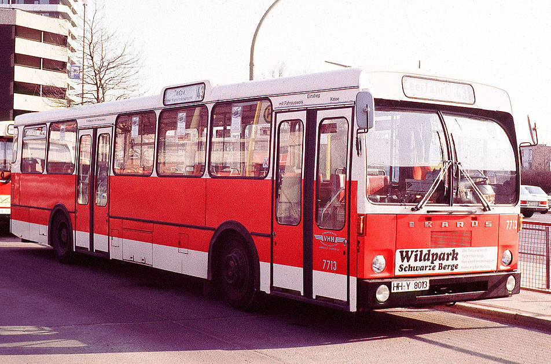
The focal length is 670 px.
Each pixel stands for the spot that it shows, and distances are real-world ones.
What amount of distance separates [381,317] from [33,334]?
15.0ft

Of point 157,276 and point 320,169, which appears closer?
point 320,169

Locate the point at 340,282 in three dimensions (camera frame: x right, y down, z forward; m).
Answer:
(0.75, 1.16, 7.84)

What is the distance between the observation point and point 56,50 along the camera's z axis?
2992 inches

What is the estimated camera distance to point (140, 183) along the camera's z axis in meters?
12.0

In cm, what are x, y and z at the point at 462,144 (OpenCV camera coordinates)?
(229, -46, 823)

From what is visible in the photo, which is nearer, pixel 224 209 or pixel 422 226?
pixel 422 226

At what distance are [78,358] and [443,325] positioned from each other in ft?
15.6

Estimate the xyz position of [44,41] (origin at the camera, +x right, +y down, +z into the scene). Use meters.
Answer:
(-25.78, -15.66, 75.38)

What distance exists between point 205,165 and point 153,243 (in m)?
2.07

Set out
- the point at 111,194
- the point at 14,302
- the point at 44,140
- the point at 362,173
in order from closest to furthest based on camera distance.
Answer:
the point at 362,173 < the point at 14,302 < the point at 111,194 < the point at 44,140

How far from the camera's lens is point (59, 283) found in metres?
11.8

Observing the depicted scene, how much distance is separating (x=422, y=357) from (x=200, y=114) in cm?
535

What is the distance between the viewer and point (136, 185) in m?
12.1

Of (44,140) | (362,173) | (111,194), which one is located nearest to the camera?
(362,173)

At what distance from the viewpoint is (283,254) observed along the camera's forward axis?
8.75 metres

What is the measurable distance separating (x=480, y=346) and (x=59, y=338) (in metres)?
4.78

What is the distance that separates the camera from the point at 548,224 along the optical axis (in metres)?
10.8

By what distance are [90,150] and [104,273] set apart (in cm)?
254

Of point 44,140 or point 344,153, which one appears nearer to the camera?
point 344,153

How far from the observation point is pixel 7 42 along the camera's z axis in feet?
235

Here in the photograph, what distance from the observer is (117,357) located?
6816mm

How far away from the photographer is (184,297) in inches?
427
